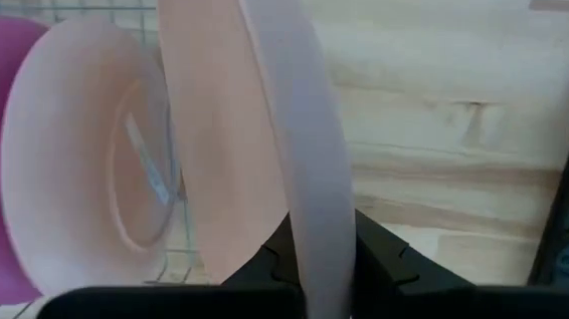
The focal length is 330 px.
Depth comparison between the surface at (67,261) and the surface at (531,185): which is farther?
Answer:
the surface at (531,185)
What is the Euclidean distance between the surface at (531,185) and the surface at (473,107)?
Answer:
About 9.8 cm.
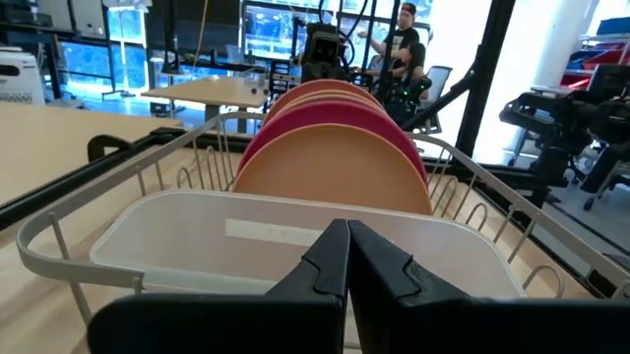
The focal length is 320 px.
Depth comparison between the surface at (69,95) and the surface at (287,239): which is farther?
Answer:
the surface at (69,95)
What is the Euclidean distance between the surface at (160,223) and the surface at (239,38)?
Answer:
About 368.9 cm.
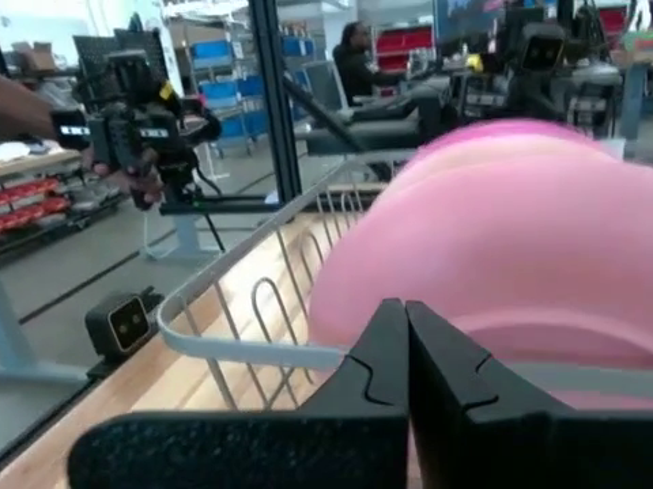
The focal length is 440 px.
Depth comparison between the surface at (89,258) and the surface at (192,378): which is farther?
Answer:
the surface at (89,258)
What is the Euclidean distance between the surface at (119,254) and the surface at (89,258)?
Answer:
About 20.1 cm.
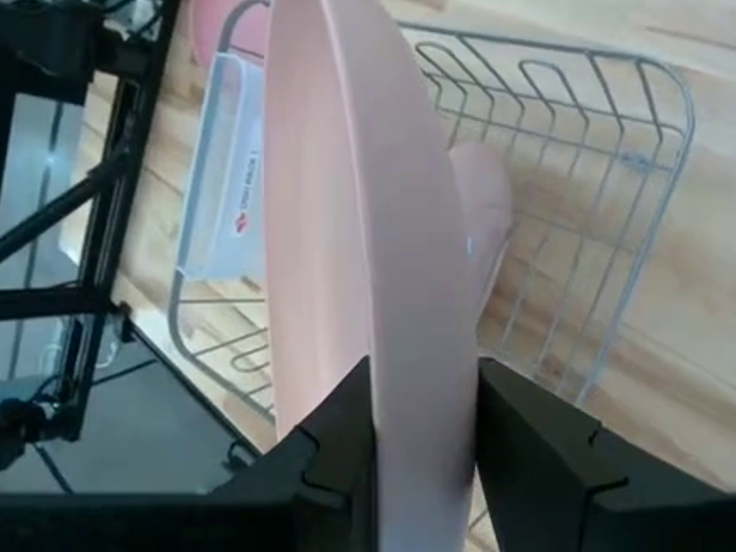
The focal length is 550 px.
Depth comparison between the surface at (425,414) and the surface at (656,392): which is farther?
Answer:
the surface at (656,392)
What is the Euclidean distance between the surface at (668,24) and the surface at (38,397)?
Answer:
About 103.1 cm.
